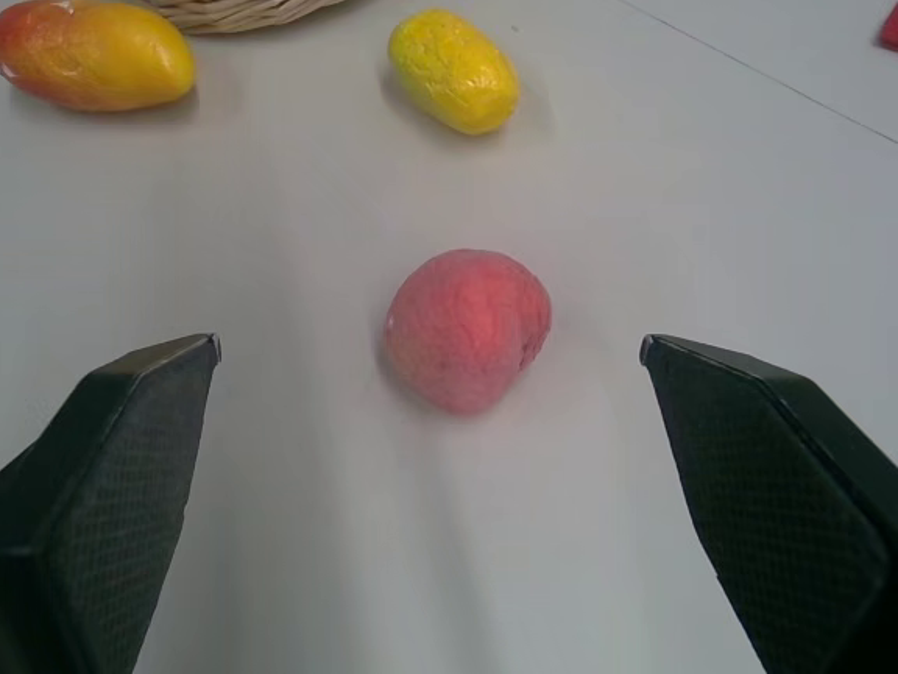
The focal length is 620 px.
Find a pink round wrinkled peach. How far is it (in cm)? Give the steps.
Pixel: (470, 315)
Endpoints: (412, 387), (518, 262)
Size in pixels = √((518 − 412)² + (387 − 262)²) = 164 px
Actual size ≈ 5.9 cm
Depth = focal length × actual size ÷ size in pixels = 620 × 5.9 ÷ 164 = 22.3 cm
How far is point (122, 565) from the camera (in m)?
0.065
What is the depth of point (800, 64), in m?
0.329
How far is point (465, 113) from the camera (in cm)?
27.8
